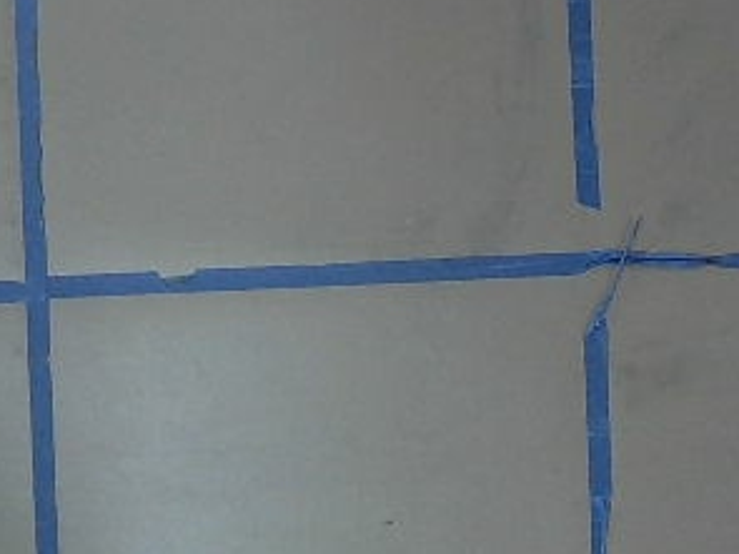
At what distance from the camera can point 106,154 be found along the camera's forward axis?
1.712 ft

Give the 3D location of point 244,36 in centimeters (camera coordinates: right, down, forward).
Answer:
(-5.4, -10.5, 51.2)

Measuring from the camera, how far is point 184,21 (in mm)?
515

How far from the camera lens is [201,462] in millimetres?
523

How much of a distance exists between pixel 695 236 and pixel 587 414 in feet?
0.296

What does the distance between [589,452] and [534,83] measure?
0.162 metres

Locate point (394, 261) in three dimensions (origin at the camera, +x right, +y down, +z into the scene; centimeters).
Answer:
(1.1, -0.7, 50.9)

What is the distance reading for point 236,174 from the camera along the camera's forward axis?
1.691 ft

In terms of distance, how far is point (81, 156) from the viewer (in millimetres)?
523

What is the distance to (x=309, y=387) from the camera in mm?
516

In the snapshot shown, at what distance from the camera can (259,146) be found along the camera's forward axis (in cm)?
51.4

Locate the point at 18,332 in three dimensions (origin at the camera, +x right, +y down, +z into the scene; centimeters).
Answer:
(-15.4, 2.4, 53.0)

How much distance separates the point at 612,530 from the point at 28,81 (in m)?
0.323

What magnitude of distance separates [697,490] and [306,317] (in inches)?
7.32

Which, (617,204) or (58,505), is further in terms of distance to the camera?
(58,505)

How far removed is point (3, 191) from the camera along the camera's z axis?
528 mm

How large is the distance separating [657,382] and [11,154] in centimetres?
30.1

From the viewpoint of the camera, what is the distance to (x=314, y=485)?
1.699ft

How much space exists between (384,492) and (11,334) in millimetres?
179

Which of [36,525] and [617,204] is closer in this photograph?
[617,204]
